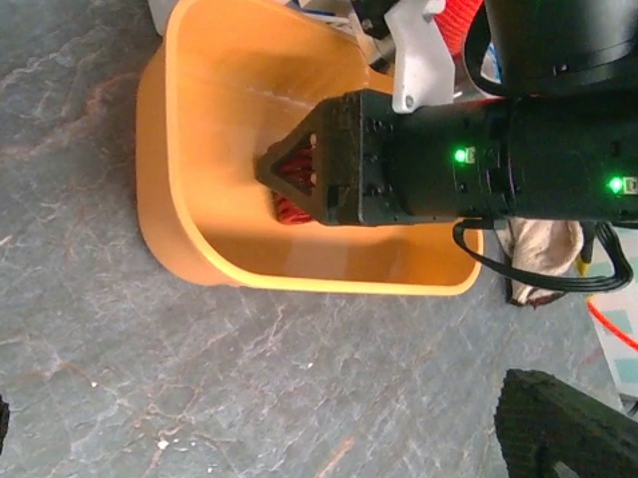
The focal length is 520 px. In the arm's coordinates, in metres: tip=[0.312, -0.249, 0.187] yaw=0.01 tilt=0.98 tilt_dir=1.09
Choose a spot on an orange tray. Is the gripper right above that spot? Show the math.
Orange tray: pixel (240, 68)
Going straight down, the gripper lands at: (33, 435)
Error right in the image ≈ 0.092 m
Error up in the image ≈ 0.229 m
Image right, in the arm's axes = (cos(yaw), sin(yaw)) = (cos(0.01), sin(0.01)) = (1.000, 0.010)
Image up, in the arm's axes = (-sin(yaw), cos(yaw)) = (-0.010, 1.000)
Move = error right × image right + error up × image up = 0.092 × (1.000, 0.010) + 0.229 × (-0.010, 1.000) = (0.090, 0.230) m
Goal = tip + move = (0.312, -0.249) + (0.090, 0.230) = (0.402, -0.019) m
Length of the move = √(0.090² + 0.230²) = 0.247 m
Lined up (within 0.02 m)? 0.247 ≥ 0.02, so no
